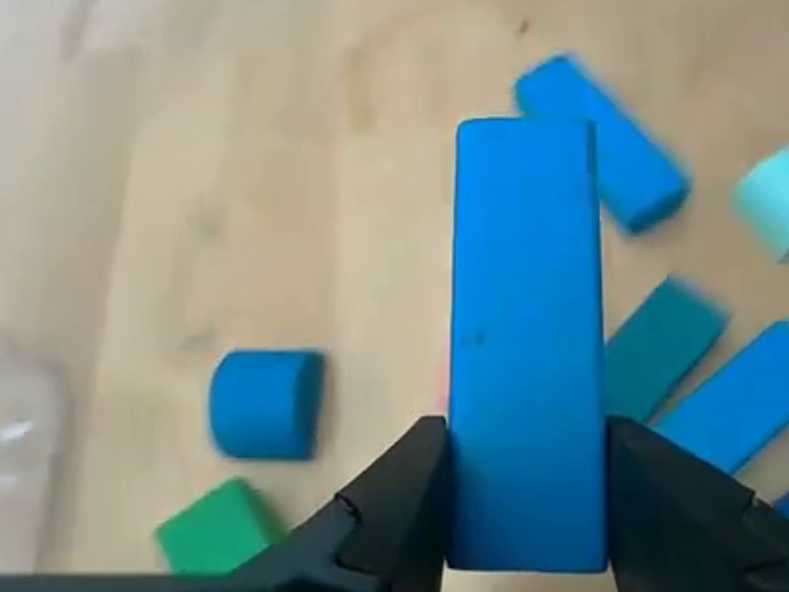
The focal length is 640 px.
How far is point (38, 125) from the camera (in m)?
0.292
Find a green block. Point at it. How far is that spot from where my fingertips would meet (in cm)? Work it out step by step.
Where the fingertips would meet: at (522, 457), depth ≈ 11.0 cm
Green block: at (223, 529), depth ≈ 18.6 cm
Ahead = object depth − fingertip depth = 18.6 − 11.0 = 7.6 cm
Right of the fingertips ≈ -8.0 cm
Down from the fingertips ≈ 3.5 cm
Straight-line distance = √(ahead² + right² + down²) = √(7.6² + (-8.0)² + 3.5²) = 11.6 cm
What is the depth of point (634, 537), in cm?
8.7
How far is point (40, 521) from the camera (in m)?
0.218
